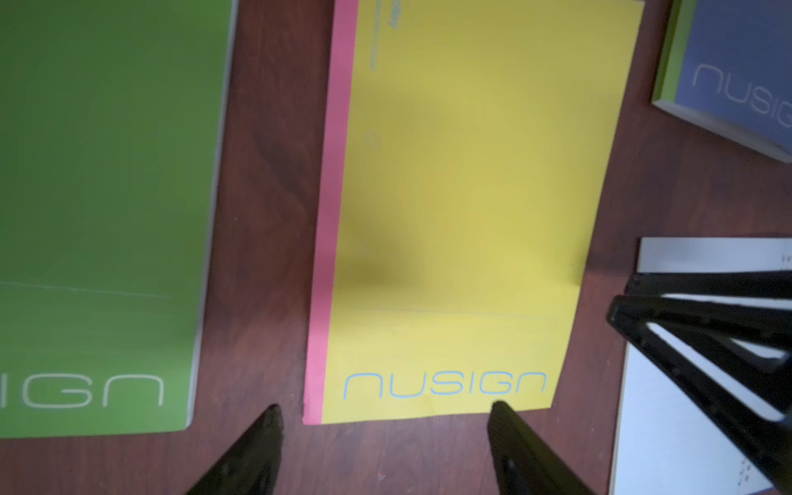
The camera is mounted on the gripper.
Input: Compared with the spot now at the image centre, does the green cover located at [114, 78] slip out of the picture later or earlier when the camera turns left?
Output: later
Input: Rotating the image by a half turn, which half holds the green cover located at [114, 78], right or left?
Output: right
